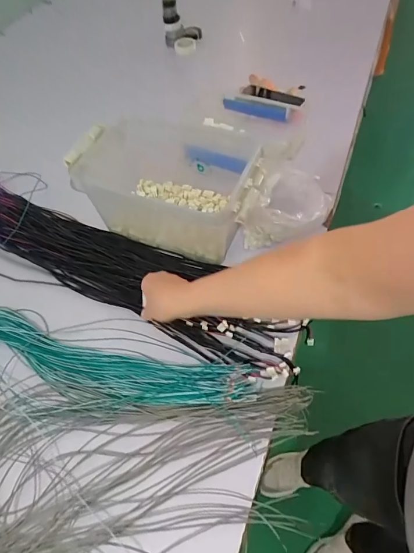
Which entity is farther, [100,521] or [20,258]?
[20,258]

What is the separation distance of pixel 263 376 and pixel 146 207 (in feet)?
0.972

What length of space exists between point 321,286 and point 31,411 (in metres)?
0.413

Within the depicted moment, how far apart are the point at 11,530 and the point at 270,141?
2.818ft

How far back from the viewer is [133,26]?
2.897 feet

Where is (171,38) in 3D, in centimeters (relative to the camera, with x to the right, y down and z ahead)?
(-9.5, -63.0, 92.9)

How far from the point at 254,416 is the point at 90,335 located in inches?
10.71

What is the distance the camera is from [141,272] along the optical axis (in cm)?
56.5

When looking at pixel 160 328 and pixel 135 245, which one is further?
pixel 135 245

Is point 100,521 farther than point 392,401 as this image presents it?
No

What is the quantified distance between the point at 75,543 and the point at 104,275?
350mm

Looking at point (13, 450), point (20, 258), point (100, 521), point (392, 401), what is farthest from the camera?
point (392, 401)

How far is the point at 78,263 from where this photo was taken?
581 mm

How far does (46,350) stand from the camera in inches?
20.43

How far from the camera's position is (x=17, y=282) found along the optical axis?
0.597 metres

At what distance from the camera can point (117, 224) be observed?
60.4 centimetres

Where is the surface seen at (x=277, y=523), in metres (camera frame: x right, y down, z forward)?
(0.080, 0.281, 0.398)

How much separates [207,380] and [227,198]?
1.091ft

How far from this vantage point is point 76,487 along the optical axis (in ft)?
1.398

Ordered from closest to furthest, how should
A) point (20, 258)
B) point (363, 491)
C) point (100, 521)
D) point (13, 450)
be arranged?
point (100, 521)
point (13, 450)
point (363, 491)
point (20, 258)

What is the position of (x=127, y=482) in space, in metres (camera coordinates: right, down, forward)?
(-0.098, 0.252, 0.429)

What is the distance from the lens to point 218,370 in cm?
49.0

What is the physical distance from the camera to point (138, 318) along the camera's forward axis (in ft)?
1.798
